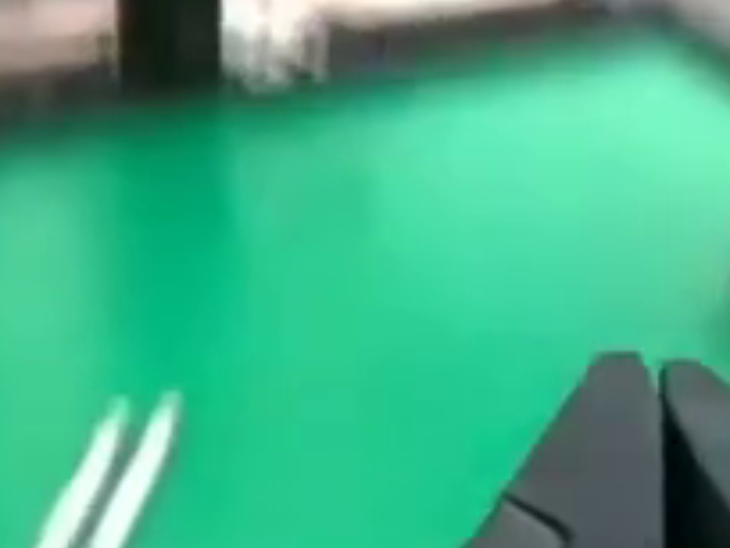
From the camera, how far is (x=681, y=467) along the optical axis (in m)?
0.08

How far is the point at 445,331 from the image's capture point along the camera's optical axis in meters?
0.52

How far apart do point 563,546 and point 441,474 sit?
0.39 metres

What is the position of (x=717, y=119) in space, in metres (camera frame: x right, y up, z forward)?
(0.221, 0.096, 0.699)

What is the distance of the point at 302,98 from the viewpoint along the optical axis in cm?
66.4

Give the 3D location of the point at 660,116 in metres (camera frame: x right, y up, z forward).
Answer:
(0.183, 0.097, 0.696)

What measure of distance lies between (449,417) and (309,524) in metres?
0.08

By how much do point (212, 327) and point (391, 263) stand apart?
9.4 centimetres

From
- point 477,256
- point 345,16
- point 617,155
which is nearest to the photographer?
point 477,256

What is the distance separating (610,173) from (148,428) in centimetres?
30.3

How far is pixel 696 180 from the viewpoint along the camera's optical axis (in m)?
0.64

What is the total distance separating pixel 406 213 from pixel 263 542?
21.8 centimetres

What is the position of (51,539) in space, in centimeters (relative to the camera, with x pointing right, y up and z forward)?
(-9.9, -8.5, 40.1)

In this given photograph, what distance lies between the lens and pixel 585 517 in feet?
0.23

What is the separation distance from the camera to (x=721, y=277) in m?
0.57

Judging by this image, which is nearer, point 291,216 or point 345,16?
point 291,216

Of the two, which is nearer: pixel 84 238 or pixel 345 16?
pixel 84 238

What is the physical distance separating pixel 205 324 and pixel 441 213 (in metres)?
0.14

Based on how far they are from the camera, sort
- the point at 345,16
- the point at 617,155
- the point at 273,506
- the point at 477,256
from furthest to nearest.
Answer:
the point at 345,16
the point at 617,155
the point at 477,256
the point at 273,506

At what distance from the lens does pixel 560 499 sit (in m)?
0.07

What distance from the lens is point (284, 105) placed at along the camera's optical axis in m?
0.66

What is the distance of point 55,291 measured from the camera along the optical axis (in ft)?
1.69

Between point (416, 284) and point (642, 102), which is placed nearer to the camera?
point (416, 284)
